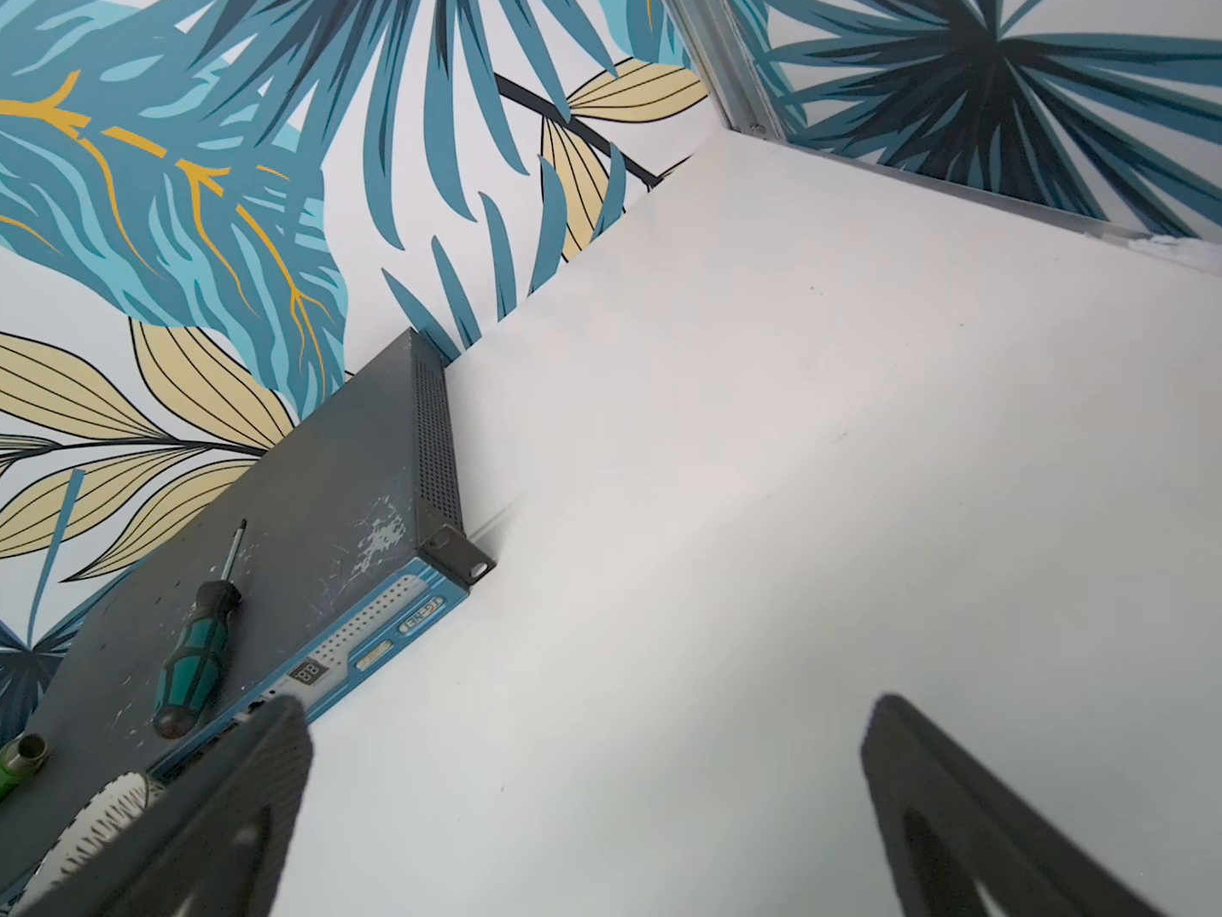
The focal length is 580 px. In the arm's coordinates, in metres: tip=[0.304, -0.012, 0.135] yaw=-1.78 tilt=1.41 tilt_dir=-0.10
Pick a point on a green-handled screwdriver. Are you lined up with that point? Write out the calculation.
Green-handled screwdriver: pixel (193, 657)
Spot straight below the gripper: (847, 911)
Error right in the image ≈ -0.309 m
Error up in the image ≈ 0.130 m
Image right, in the arm's axes = (cos(yaw), sin(yaw)) = (cos(-1.78), sin(-1.78)) = (-0.208, -0.978)
Image up, in the arm's axes = (-sin(yaw), cos(yaw)) = (0.978, -0.208)
Move = error right × image right + error up × image up = -0.309 × (-0.208, -0.978) + 0.130 × (0.978, -0.208) = (0.191, 0.275) m
Goal = tip + move = (0.304, -0.012) + (0.191, 0.275) = (0.495, 0.263) m
Length of the move = √(0.191² + 0.275²) = 0.335 m
Lined up (within 0.02 m)? 0.335 ≥ 0.02, so no
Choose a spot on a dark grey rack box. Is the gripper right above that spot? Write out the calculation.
Dark grey rack box: pixel (327, 513)
Spot straight below the gripper: (847, 911)
Error right in the image ≈ -0.265 m
Error up in the image ≈ 0.224 m
Image right, in the arm's axes = (cos(yaw), sin(yaw)) = (cos(-1.78), sin(-1.78)) = (-0.208, -0.978)
Image up, in the arm's axes = (-sin(yaw), cos(yaw)) = (0.978, -0.208)
Move = error right × image right + error up × image up = -0.265 × (-0.208, -0.978) + 0.224 × (0.978, -0.208) = (0.274, 0.213) m
Goal = tip + move = (0.304, -0.012) + (0.274, 0.213) = (0.578, 0.201) m
Length of the move = √(0.274² + 0.213²) = 0.347 m
Lined up (within 0.02 m)? 0.347 ≥ 0.02, so no
